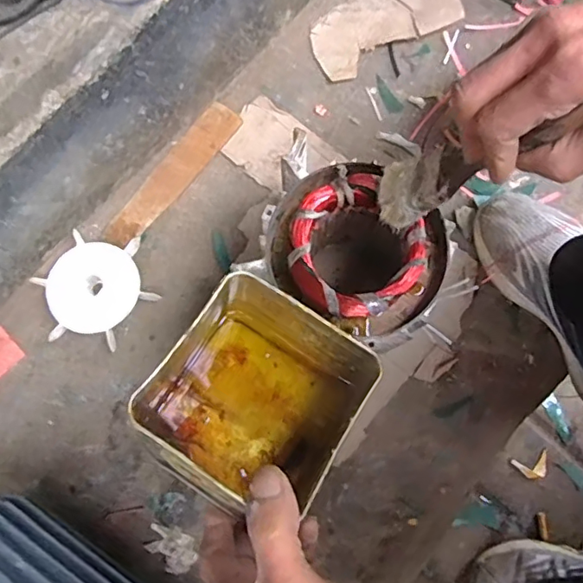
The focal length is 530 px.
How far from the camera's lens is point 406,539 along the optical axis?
0.573 m

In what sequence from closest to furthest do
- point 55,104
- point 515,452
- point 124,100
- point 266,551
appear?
point 266,551
point 55,104
point 124,100
point 515,452

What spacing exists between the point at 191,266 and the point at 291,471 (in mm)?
307

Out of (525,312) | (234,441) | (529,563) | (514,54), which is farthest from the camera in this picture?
(529,563)

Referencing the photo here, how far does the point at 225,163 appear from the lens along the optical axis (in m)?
0.632

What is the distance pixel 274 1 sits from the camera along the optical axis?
0.620 m

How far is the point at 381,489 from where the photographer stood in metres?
0.562

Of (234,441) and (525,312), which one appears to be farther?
(525,312)

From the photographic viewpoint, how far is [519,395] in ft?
1.922

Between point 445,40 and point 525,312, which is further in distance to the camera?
point 445,40

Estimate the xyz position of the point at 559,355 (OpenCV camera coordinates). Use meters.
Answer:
(0.293, 0.069, 0.579)

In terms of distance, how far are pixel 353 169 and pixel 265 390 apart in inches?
7.93

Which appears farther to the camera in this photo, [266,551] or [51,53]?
[51,53]

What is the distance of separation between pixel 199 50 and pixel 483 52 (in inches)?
14.18

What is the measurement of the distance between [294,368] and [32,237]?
34.1cm

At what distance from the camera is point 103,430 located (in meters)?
0.569

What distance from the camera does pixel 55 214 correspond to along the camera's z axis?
56.4 centimetres

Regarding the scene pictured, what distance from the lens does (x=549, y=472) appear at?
72.6 centimetres

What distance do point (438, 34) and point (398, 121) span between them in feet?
0.427

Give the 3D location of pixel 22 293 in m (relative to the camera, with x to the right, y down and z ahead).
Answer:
(-0.307, 0.002, 0.604)

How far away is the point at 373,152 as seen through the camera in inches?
25.04

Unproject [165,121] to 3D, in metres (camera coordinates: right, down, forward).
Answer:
(-0.143, -0.193, 0.603)

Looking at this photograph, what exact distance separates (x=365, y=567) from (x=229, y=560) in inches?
11.46
